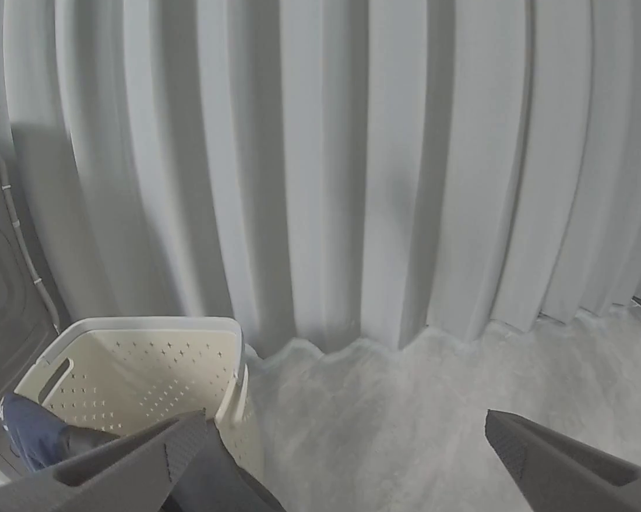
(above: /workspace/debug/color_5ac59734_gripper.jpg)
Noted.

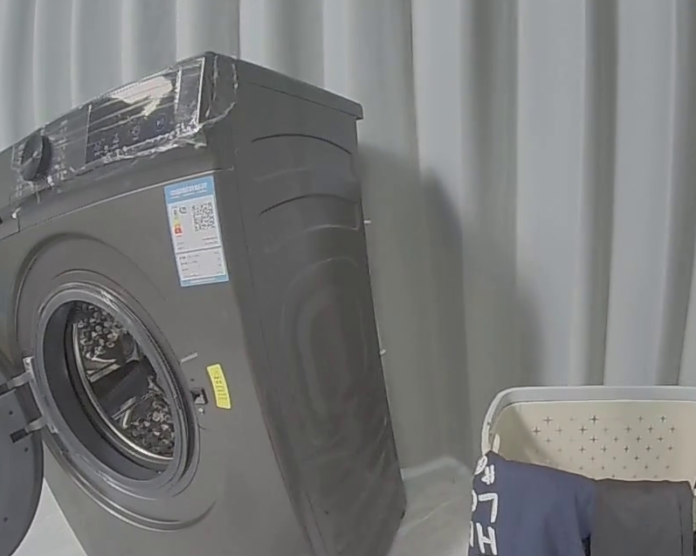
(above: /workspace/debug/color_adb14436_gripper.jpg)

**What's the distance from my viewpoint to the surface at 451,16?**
approximately 870 mm

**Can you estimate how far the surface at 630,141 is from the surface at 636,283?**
approximately 300 mm

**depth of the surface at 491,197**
approximately 927 mm

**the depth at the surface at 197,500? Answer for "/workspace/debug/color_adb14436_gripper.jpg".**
approximately 639 mm

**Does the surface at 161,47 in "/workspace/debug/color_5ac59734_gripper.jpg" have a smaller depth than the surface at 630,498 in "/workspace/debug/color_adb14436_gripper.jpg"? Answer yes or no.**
no

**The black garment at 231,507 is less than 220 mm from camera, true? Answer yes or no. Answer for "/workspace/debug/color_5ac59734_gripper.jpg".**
no

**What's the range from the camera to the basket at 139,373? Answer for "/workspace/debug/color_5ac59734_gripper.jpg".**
approximately 572 mm

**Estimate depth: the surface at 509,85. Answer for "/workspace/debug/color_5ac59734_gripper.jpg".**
approximately 588 mm

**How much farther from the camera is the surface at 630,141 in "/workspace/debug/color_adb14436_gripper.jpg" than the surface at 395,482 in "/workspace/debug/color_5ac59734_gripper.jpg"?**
281 mm

